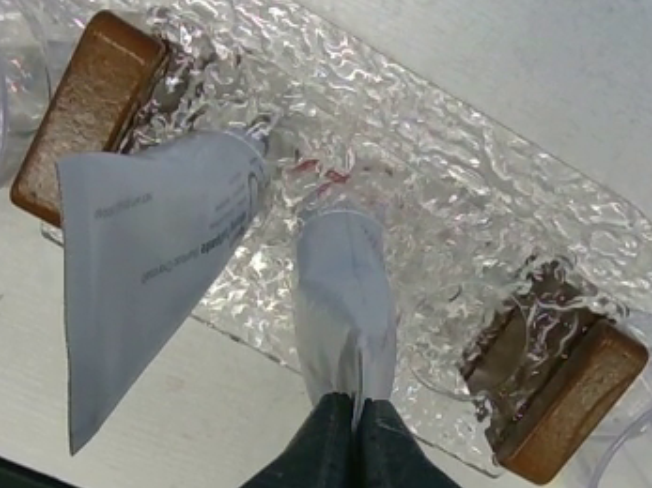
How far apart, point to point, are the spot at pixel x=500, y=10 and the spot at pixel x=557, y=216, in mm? 82 mm or so.
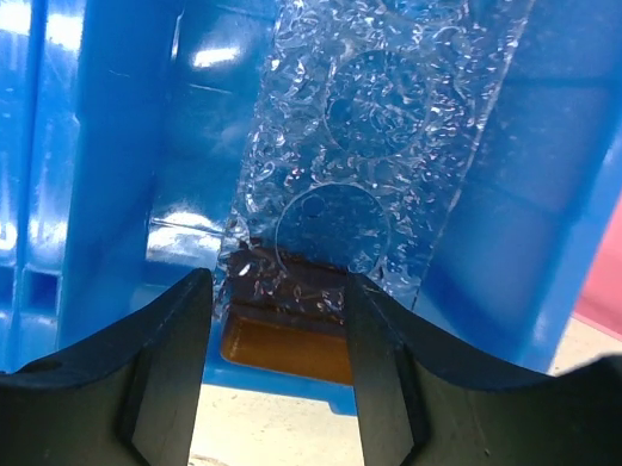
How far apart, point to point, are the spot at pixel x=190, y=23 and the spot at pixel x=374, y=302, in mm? 149 mm or so.
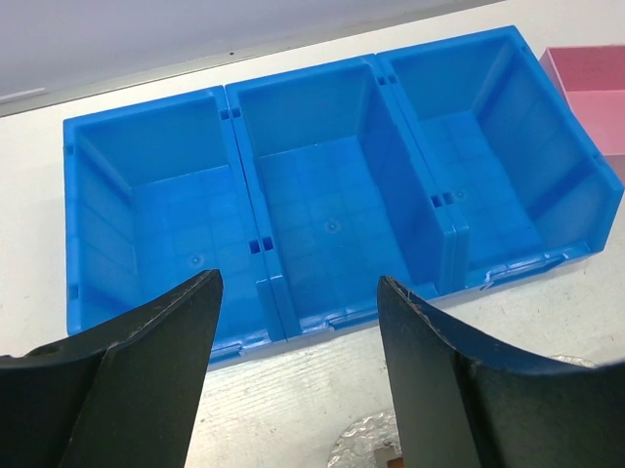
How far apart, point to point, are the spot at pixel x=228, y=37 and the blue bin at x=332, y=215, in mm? 318 mm or so.
